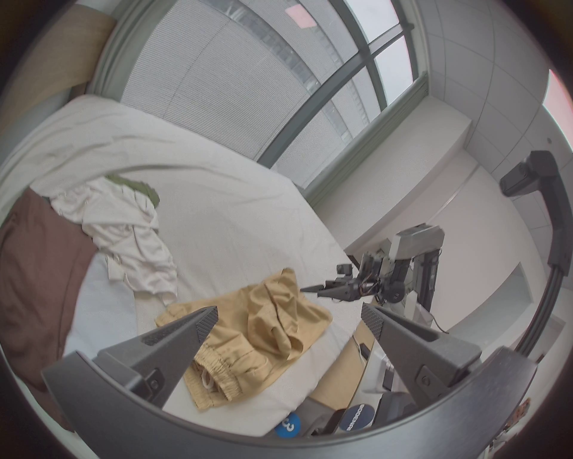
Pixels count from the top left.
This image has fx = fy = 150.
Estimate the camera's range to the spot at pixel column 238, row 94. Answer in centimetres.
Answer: 92.3 cm.
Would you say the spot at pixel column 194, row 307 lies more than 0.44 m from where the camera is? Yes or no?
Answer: No.
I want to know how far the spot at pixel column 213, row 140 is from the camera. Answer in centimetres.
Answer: 110.0 cm.
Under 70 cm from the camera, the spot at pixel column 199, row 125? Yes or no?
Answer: No.
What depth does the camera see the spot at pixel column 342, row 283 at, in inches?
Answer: 12.9 in.
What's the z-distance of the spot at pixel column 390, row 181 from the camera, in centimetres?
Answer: 175.0 cm.
